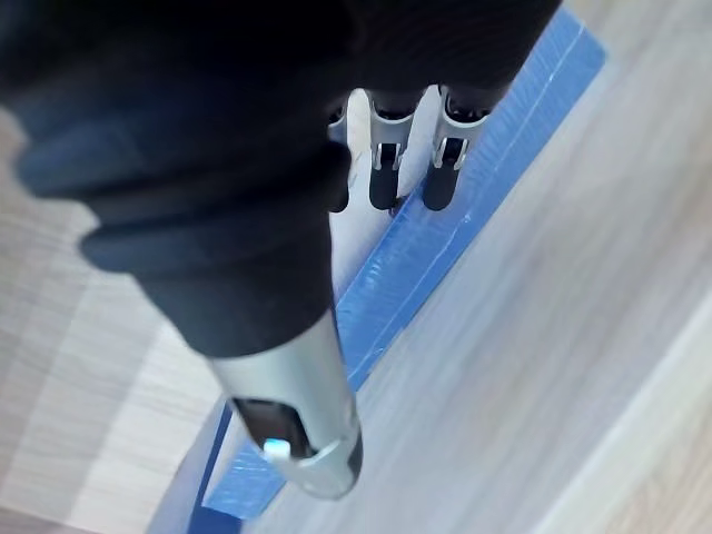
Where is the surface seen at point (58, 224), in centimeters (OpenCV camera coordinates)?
(-27.9, -5.4, 32.8)

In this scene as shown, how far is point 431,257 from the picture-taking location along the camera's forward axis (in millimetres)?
155

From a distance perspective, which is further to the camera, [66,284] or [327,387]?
[66,284]

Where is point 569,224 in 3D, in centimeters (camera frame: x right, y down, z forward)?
(7.4, -1.9, 11.3)

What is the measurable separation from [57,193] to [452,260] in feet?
0.46

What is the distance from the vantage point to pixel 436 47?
2.14 inches

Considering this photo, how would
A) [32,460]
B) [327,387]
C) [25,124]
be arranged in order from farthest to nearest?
1. [32,460]
2. [327,387]
3. [25,124]

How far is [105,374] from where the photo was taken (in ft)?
1.29

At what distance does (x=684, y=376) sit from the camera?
0.08m

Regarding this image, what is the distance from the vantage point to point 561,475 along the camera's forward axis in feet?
0.28

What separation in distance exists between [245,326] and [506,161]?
0.418ft

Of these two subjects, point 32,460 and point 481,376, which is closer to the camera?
point 481,376

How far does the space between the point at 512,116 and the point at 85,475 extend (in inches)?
23.31

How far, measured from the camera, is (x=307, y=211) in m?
0.06

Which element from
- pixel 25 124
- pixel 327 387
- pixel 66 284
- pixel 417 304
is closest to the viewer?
pixel 25 124

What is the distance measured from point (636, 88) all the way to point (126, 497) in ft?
2.08

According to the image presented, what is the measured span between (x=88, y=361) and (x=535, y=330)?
44.9 centimetres

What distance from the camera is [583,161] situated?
0.12 meters

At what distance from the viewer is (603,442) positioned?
0.08 m

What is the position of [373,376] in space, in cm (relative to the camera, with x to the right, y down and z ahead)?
(1.4, 5.0, 17.6)

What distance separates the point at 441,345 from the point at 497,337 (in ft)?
0.09

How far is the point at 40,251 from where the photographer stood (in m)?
0.33

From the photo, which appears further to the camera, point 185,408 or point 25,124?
point 185,408
